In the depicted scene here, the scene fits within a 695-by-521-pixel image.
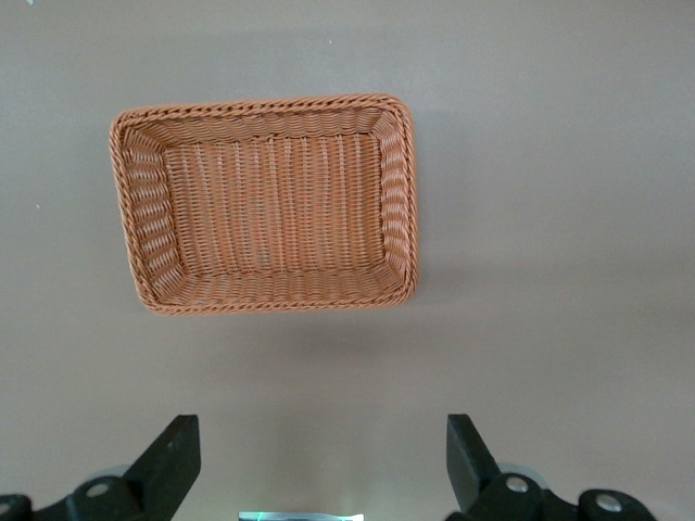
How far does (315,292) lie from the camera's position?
52.3cm

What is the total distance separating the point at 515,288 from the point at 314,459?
1.267 feet

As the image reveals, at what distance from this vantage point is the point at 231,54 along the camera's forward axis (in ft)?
1.663

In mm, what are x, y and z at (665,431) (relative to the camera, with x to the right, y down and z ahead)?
(460, 244, 612)

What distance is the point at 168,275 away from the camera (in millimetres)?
545

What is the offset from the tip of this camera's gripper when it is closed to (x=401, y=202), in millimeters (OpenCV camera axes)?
(69, -136, 330)

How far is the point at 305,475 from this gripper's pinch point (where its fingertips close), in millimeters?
542

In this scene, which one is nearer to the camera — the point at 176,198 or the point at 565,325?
the point at 176,198

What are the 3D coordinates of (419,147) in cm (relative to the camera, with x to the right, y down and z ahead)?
(8.6, -14.8, 52.7)

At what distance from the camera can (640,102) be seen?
1.679 ft

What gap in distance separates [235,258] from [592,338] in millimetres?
502

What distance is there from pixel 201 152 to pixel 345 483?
52.1 centimetres

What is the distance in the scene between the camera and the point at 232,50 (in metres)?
0.506

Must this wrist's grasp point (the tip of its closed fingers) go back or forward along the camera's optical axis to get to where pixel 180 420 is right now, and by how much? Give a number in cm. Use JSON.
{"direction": "back", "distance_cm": 2.2}

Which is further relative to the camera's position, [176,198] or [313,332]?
[313,332]

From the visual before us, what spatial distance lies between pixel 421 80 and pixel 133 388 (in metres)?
0.580

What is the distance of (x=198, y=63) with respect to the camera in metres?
0.509

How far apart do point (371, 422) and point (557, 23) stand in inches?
22.56

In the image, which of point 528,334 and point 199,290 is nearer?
point 199,290

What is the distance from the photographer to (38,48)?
508 millimetres

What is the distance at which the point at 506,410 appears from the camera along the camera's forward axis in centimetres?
60.8

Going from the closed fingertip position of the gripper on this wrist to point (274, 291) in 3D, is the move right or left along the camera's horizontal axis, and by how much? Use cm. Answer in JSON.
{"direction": "left", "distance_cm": 8.6}

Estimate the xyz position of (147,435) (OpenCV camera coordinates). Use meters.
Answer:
(-0.306, 0.256, 0.626)

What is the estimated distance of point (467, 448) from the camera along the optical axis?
0.407 feet

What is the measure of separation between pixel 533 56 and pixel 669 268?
333mm
